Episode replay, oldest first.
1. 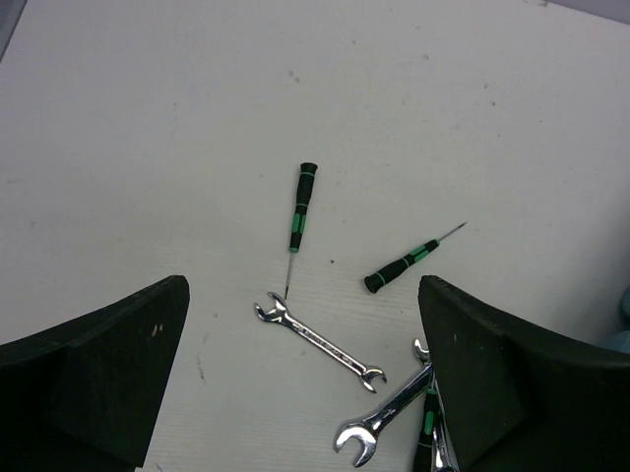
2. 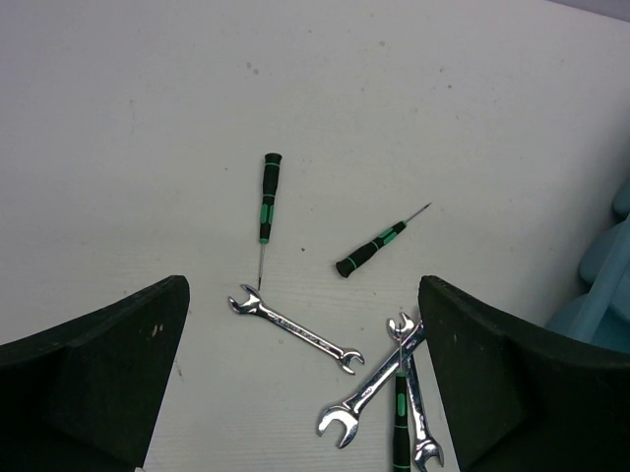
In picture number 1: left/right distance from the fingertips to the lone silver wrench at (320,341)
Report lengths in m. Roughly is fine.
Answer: Right: 0.01 m.
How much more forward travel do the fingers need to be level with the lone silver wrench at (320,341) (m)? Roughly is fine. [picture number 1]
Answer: 0.08 m.
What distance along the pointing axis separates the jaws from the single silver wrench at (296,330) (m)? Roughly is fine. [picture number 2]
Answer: 0.09 m.
